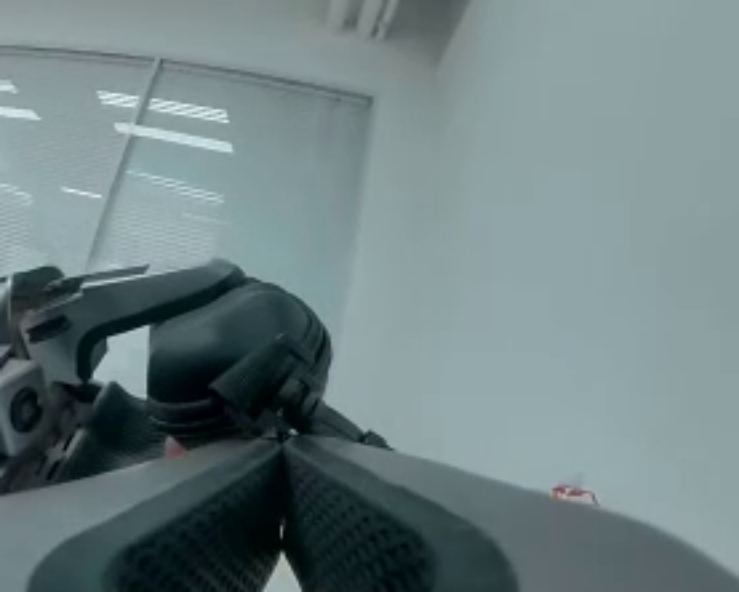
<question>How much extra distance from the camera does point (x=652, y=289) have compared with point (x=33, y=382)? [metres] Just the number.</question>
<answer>0.42</answer>
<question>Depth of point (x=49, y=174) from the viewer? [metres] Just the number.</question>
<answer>1.45</answer>
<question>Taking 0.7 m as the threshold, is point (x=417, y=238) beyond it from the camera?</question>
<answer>Yes.</answer>
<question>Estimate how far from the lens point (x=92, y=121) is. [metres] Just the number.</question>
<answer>1.52</answer>
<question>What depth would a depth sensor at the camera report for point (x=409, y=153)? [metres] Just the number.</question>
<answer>1.80</answer>
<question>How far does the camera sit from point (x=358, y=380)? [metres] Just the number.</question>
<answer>1.62</answer>
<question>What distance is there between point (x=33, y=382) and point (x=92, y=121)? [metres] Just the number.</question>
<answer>2.02</answer>
